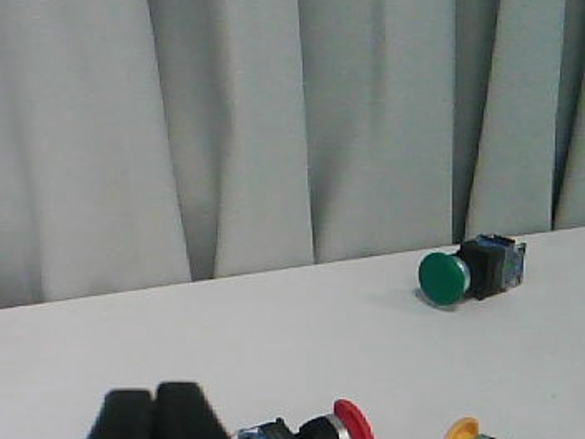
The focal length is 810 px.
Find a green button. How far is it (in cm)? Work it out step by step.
Position in the image: (444, 273)
Endpoints: (444, 253), (444, 305)
Apparent size = 305 - 253 = 52 px
Physical size ≈ 3.7 cm
Distance from the camera = focal length × physical size / apparent size = 810 × 3.7 / 52 = 57.6 cm
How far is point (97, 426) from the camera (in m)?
0.108
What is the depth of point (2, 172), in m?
0.626
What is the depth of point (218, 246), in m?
0.666
